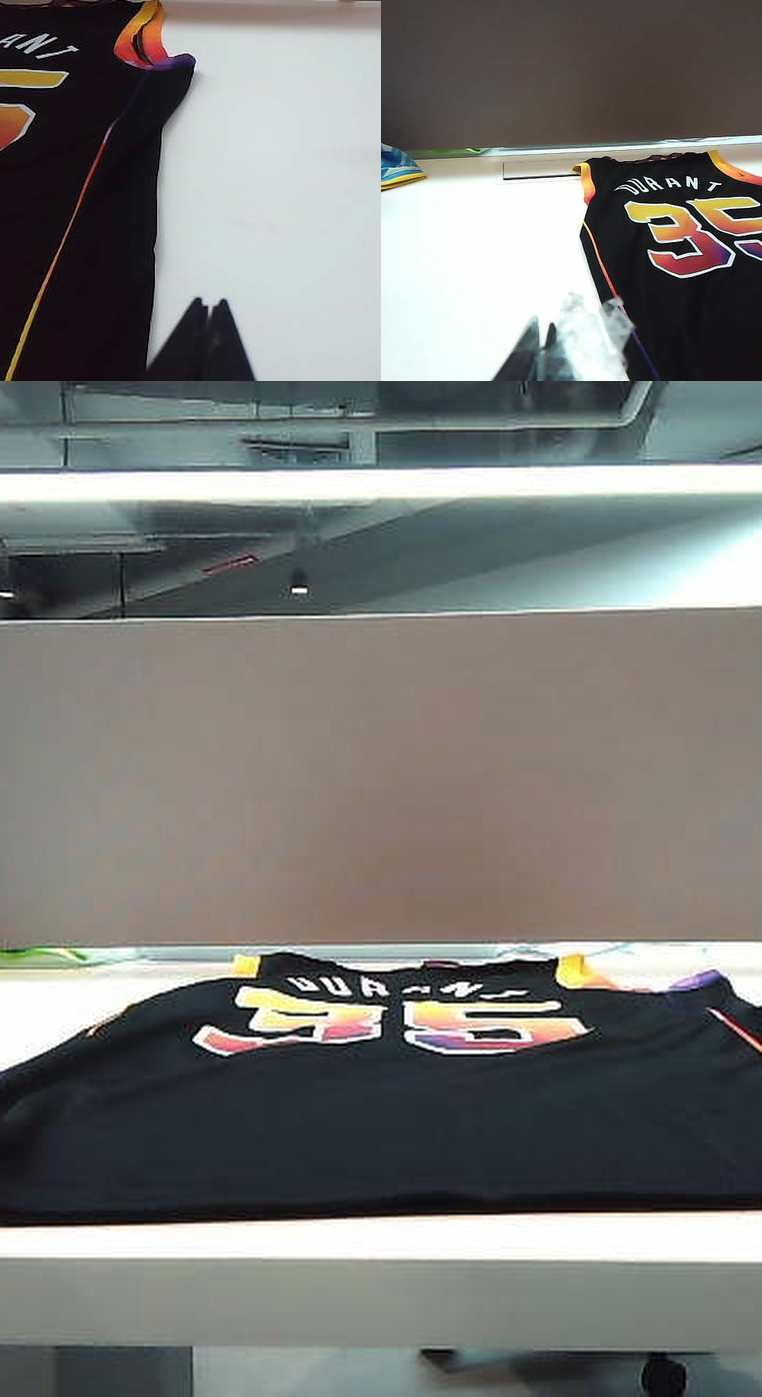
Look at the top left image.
Q1. What distance along the pointing axis separates the jaws from the basketball jersey at [11, 193] in inches?
A1. 7.7 inches

Q2. Relative to my gripper, is the basketball jersey at [11, 193] on the left or the right?
A2. Left

